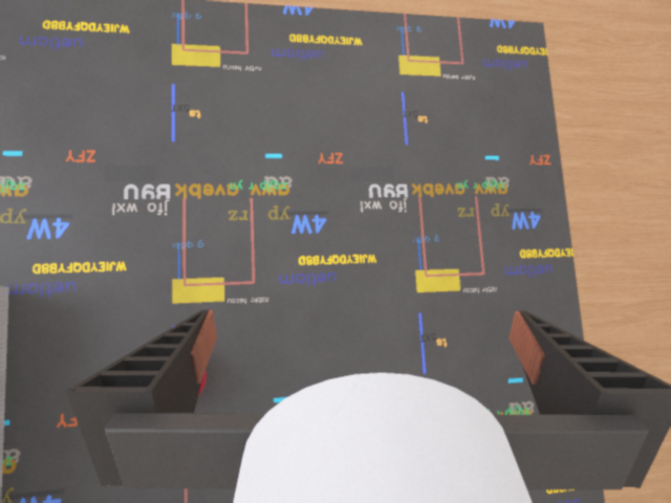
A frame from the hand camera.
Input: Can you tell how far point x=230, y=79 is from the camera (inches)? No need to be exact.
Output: 16 in
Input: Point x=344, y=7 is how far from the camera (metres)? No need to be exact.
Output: 1.22 m
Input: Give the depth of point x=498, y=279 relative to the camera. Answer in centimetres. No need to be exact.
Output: 42 cm
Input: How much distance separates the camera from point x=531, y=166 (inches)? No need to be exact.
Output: 17 in
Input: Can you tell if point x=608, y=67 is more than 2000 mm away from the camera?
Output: No
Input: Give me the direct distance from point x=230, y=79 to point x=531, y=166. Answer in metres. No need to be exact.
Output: 0.29 m
